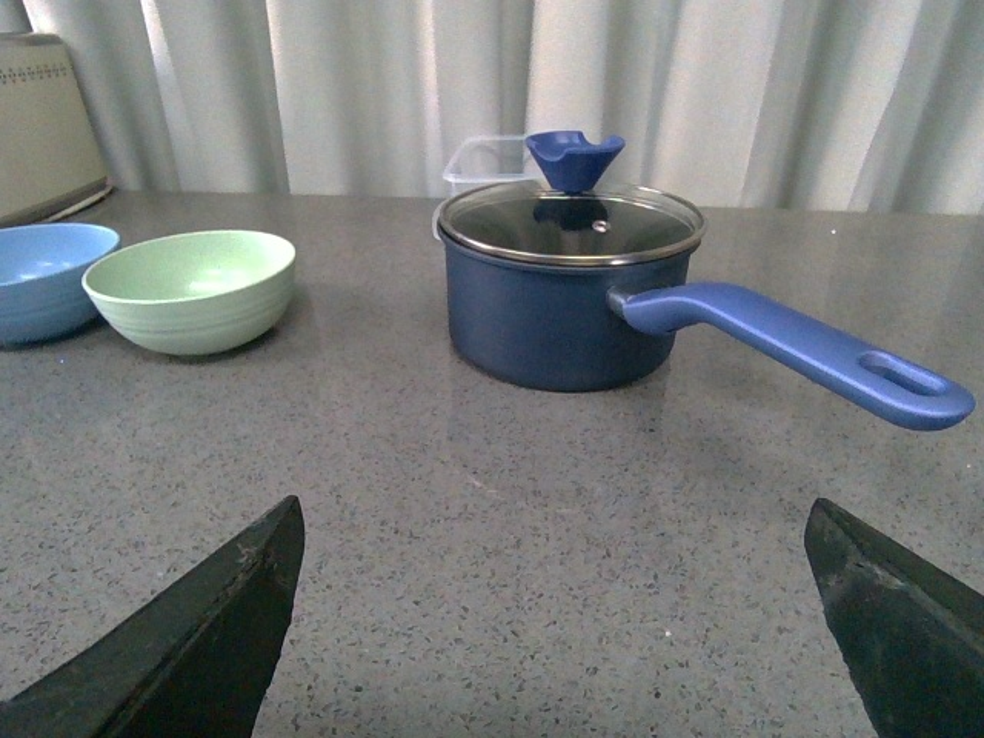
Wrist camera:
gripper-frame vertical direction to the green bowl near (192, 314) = Down
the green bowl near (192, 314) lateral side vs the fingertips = Left
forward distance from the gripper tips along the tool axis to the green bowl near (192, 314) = 10.6 inches
